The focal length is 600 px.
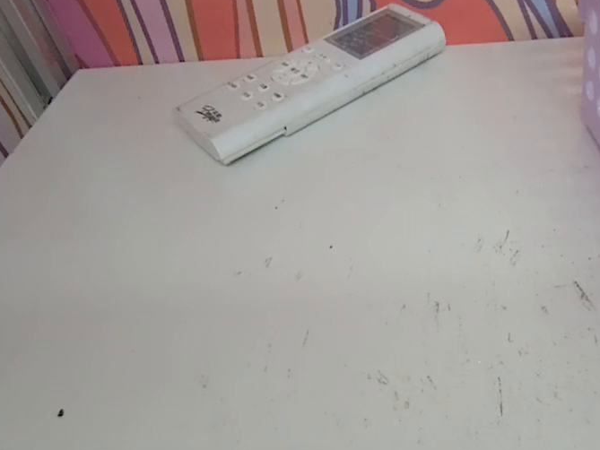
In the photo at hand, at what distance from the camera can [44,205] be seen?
1.189ft

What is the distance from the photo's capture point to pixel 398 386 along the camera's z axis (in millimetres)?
213

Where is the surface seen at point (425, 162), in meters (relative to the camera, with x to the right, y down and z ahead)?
(0.065, -0.029, 0.311)

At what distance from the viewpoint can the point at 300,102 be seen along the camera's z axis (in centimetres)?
35.6

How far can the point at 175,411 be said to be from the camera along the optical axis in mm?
235

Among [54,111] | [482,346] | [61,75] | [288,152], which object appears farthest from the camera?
[61,75]

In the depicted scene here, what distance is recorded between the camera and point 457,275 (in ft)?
0.805

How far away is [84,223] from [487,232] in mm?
202

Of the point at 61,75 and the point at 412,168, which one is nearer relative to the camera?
the point at 412,168

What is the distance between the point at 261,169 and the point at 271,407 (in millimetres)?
148

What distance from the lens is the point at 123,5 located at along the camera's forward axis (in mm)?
481

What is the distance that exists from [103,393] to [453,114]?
217 millimetres

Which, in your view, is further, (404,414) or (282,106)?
(282,106)

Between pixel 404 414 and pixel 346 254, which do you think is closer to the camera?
pixel 404 414

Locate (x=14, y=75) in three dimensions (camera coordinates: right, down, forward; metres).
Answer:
(-0.182, -0.087, 0.491)

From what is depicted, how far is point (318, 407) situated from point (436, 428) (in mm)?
44

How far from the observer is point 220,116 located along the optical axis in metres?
0.360

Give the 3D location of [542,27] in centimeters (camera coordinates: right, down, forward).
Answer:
(16.5, -12.5, 40.7)

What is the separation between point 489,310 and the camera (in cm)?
22.7

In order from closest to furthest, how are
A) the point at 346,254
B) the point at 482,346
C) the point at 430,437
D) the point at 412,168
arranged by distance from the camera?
the point at 430,437
the point at 482,346
the point at 346,254
the point at 412,168

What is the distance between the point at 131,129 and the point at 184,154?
0.161 ft

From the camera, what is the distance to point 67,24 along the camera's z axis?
1.637 ft

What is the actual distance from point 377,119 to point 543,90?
0.312ft
